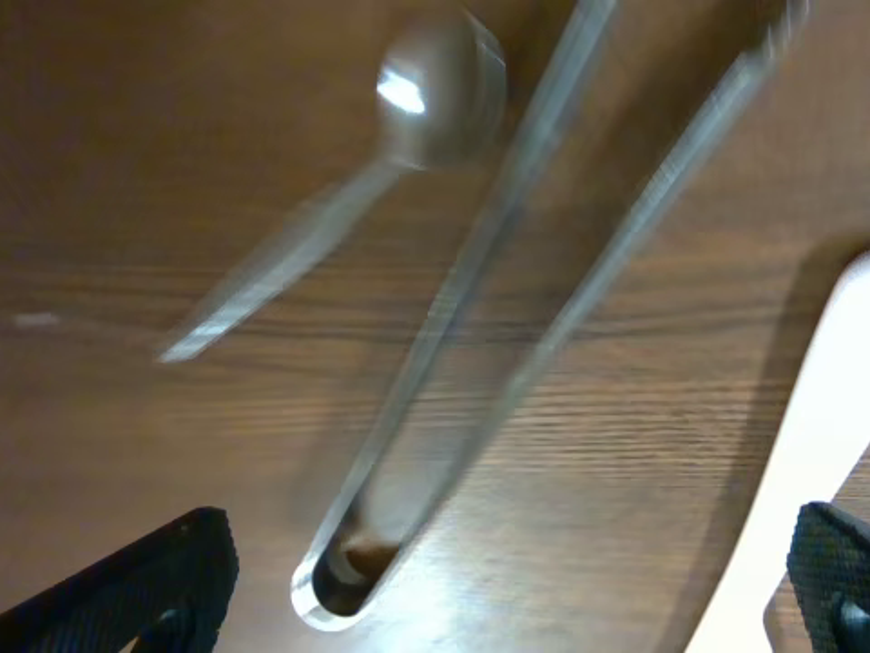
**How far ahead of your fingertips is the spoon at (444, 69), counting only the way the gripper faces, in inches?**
Along the gripper's pointing direction, the spoon at (444, 69) lies ahead of the fingertips by 3.5 inches.

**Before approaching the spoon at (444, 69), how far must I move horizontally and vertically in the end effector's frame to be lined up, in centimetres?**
In the gripper frame, pointing the fingers straight at the spoon at (444, 69) calls for a shift of 1.7 centimetres to the left and 6.6 centimetres up.

